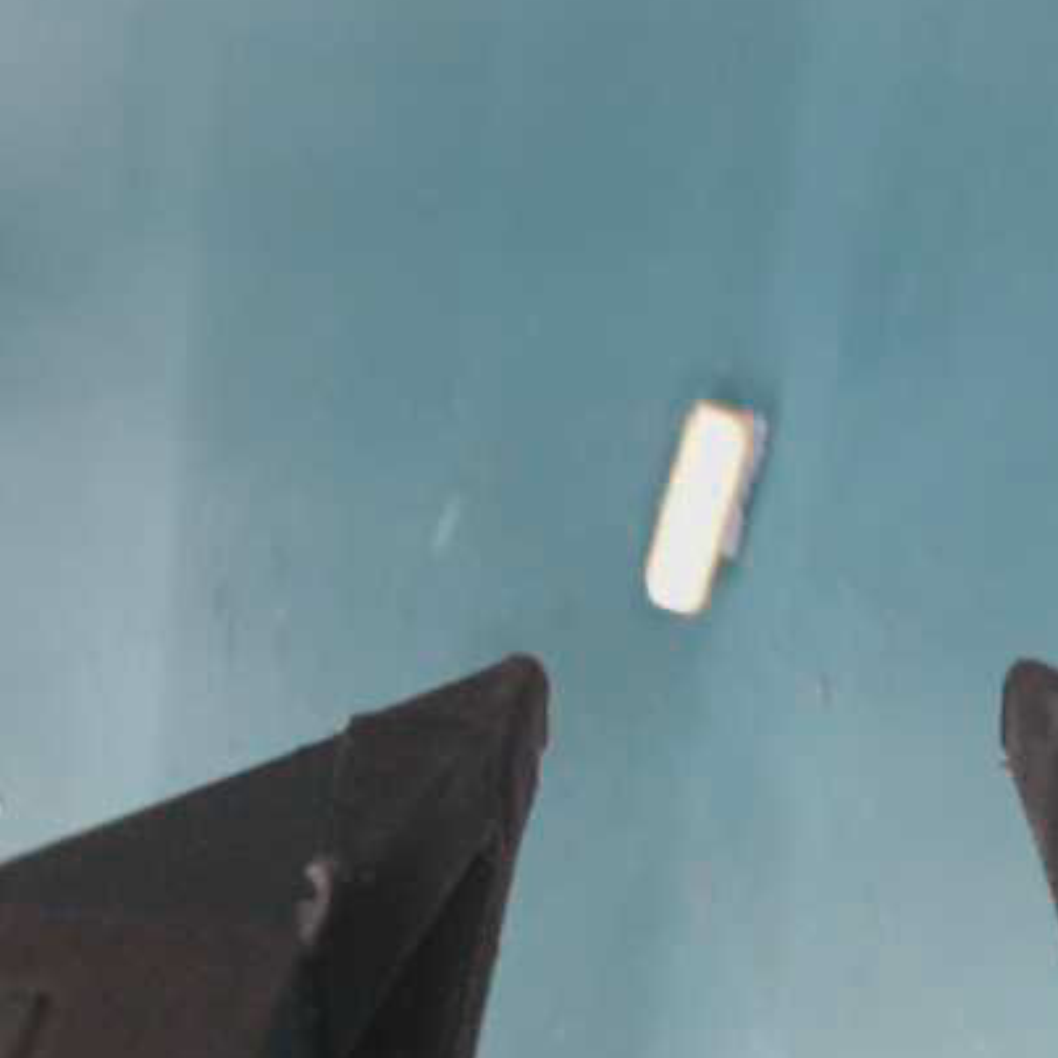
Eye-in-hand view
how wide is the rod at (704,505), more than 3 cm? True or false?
False

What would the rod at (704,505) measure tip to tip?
2.7 cm

